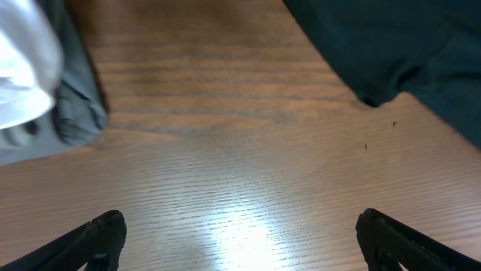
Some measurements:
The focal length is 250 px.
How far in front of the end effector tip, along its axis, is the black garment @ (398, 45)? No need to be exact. About 19 centimetres.
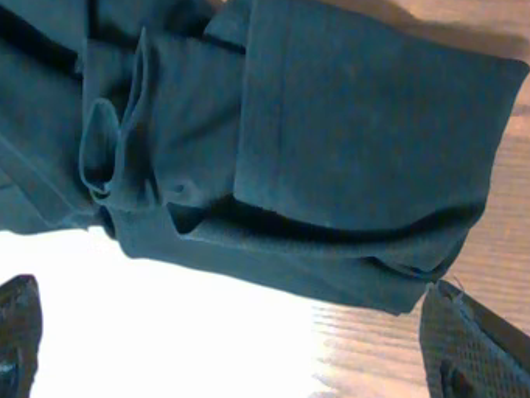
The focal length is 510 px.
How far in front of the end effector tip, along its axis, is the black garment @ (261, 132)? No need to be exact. About 16 centimetres.
